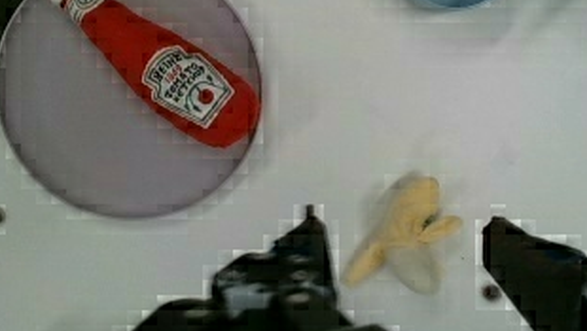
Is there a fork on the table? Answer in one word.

No

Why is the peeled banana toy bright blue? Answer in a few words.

It isn't blue; it's yellow and whitish.

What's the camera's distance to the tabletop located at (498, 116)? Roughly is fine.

58 cm

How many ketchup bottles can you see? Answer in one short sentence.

There is one ketchup bottle.

